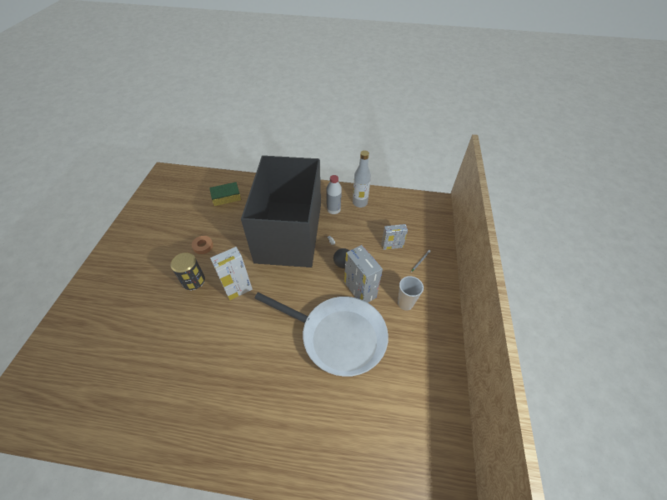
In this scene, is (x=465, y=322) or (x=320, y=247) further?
(x=320, y=247)

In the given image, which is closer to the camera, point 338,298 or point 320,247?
point 338,298

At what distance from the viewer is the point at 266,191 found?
4.188 ft

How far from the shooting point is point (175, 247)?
1.228 metres

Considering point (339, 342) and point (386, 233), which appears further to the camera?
point (386, 233)

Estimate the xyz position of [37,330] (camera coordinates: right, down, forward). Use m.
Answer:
(-0.871, 0.237, 1.030)

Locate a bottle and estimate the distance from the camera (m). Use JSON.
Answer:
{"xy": [333, 195], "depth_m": 1.258}

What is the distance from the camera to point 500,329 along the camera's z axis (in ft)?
2.561

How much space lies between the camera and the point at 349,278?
108.4cm

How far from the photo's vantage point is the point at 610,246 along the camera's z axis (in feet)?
7.548

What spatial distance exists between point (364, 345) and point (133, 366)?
0.646 meters

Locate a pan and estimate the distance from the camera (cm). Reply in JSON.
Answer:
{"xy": [340, 334], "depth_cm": 102.8}

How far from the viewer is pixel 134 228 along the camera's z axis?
1278mm

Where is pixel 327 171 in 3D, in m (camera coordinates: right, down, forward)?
(-0.049, -0.617, 2.738)

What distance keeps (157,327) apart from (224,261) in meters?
0.305

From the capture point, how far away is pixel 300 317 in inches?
39.91

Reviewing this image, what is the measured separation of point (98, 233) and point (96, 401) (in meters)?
1.767

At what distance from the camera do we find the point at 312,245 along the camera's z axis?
1.130 metres

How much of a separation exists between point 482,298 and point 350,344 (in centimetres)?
38.2

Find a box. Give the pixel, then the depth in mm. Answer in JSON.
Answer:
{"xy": [362, 274], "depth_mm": 981}
